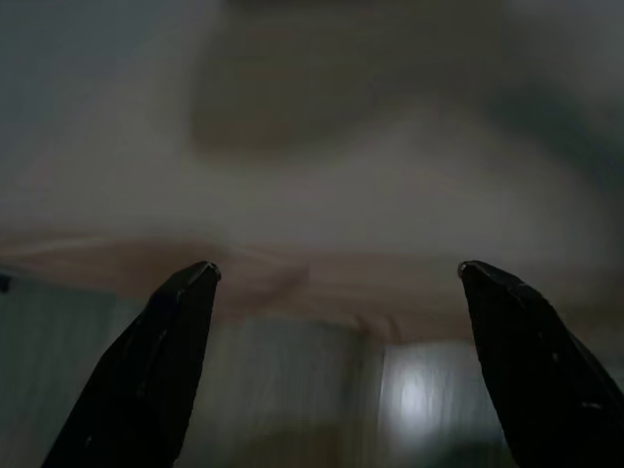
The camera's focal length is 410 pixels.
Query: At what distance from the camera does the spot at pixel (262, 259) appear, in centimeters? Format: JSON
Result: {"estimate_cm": 29.1}
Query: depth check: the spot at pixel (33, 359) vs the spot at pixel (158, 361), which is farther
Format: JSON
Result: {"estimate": "spot at pixel (33, 359)"}
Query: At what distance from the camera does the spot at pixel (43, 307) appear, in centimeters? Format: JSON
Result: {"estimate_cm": 83.2}
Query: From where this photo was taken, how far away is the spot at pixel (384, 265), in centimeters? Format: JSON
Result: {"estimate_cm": 27.1}
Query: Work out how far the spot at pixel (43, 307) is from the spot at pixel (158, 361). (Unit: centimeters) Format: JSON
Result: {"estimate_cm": 93.0}
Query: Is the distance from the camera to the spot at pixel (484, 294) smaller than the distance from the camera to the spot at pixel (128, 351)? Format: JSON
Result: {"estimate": false}
